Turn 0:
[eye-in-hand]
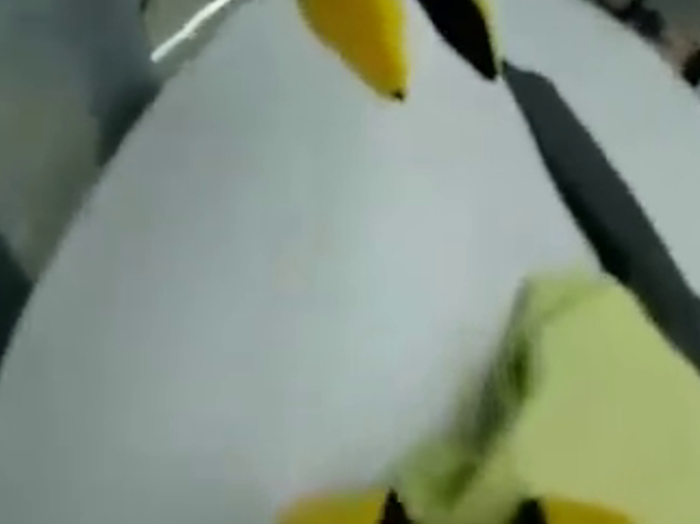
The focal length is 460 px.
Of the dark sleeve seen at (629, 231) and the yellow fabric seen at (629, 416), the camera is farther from the dark sleeve.
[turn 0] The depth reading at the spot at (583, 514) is 8.1 cm.
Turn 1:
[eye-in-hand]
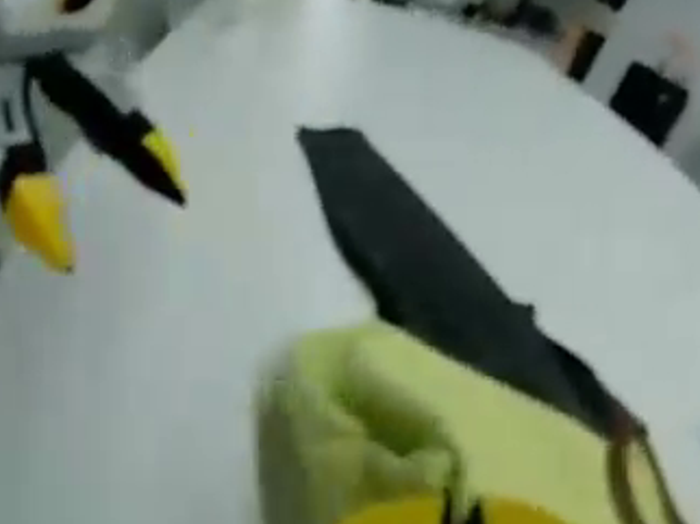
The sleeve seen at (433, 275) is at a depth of 36.9 cm.
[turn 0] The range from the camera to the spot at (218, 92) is 25.9 cm.
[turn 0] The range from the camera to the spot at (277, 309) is 18.5 cm.
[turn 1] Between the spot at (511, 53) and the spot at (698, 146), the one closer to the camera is the spot at (511, 53).
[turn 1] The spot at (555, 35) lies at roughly 422.4 cm from the camera.
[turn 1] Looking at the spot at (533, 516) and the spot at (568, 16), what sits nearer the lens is the spot at (533, 516).
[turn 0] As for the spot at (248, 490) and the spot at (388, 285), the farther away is the spot at (388, 285).
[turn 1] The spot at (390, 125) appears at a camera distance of 59.1 cm.
